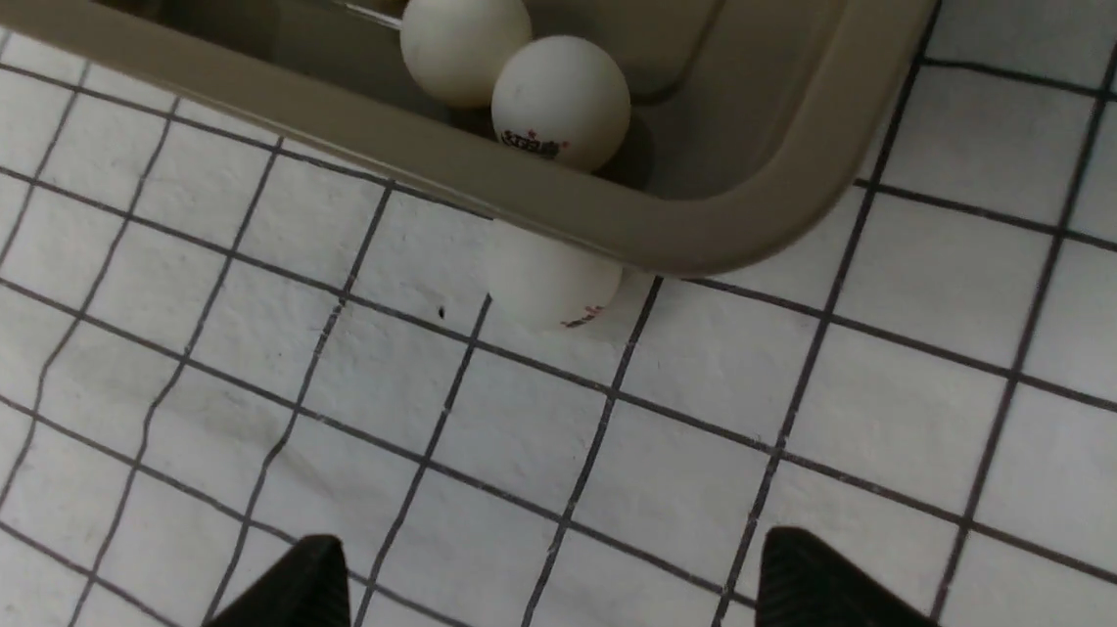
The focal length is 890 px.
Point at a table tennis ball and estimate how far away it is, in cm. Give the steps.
Position in the image: (560, 94)
Endpoints: (499, 75), (628, 121)
Span in pixels = √((628 − 499)² + (121 − 75)²) = 137 px
Physical span ≈ 3.7 cm
Distance = focal length × physical span ÷ span in pixels = 890 × 3.7 ÷ 137 = 24.0 cm
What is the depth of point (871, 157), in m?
0.253
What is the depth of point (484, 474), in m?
0.262
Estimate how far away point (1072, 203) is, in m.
0.235
